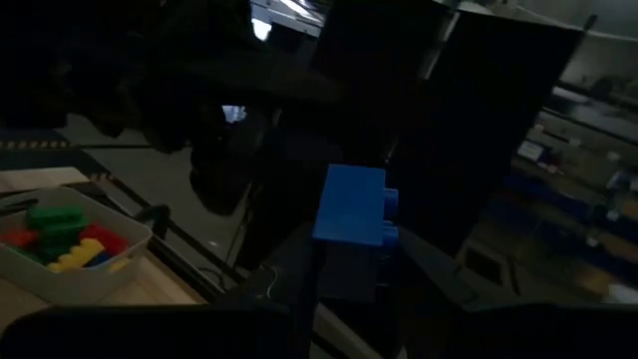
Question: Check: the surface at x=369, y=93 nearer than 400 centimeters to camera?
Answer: yes

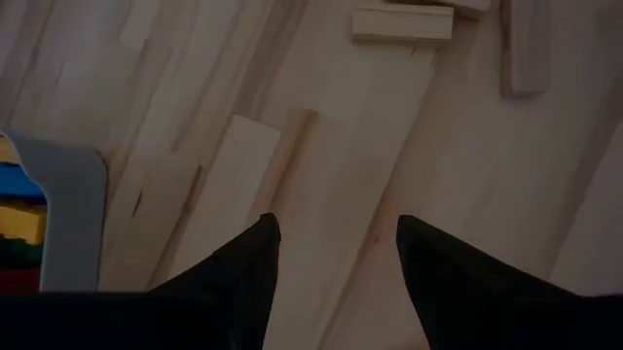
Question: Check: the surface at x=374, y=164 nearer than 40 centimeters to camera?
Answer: yes

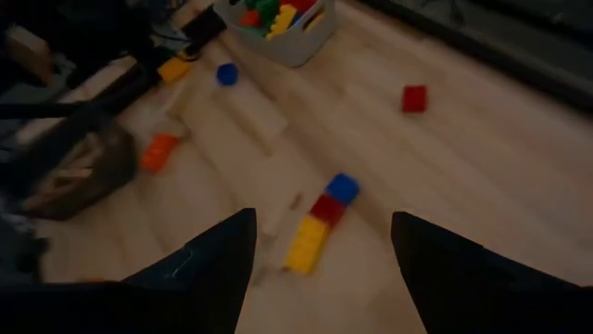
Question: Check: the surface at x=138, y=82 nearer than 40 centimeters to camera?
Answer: no

